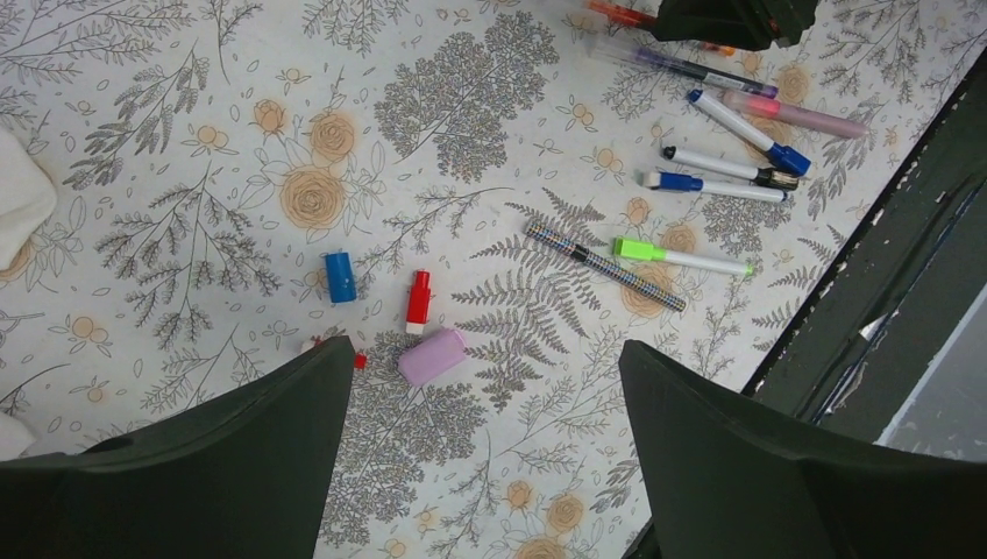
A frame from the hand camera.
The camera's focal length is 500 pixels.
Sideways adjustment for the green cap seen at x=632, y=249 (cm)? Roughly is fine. About 10 centimetres to the right.
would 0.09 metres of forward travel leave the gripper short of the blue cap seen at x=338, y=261 Yes.
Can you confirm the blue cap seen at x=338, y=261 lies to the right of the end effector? No.
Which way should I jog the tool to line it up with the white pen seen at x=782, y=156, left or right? The white pen seen at x=782, y=156? right.
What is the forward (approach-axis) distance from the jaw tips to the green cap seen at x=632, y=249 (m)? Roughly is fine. Approx. 0.16 metres.
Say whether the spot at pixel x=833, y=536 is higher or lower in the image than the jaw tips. In the image, the spot at pixel x=833, y=536 appears lower than the jaw tips.
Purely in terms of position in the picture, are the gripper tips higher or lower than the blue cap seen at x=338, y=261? The gripper tips are lower in the picture.
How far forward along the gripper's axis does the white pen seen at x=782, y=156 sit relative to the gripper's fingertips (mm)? I'd say 222 millimetres.
